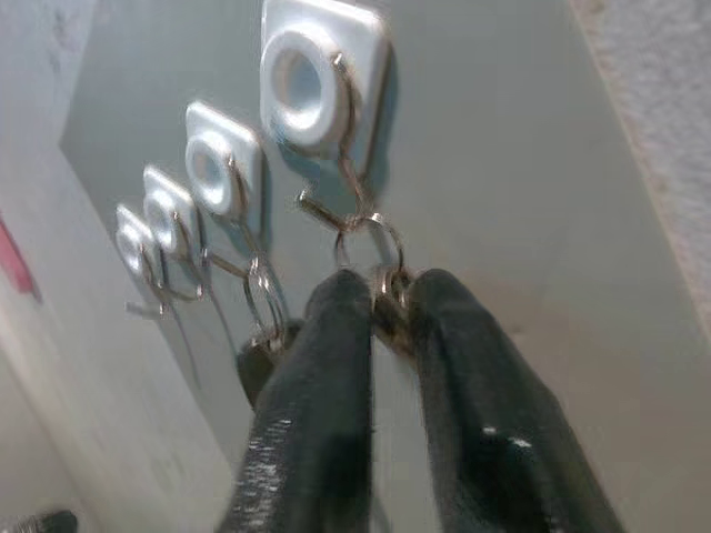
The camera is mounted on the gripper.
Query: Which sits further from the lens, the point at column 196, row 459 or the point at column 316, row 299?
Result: the point at column 196, row 459
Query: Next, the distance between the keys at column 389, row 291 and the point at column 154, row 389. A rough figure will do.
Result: ~33cm
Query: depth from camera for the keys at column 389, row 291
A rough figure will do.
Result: ~11cm
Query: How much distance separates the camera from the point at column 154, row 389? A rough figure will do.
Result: ~37cm
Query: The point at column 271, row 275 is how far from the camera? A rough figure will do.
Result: ~17cm
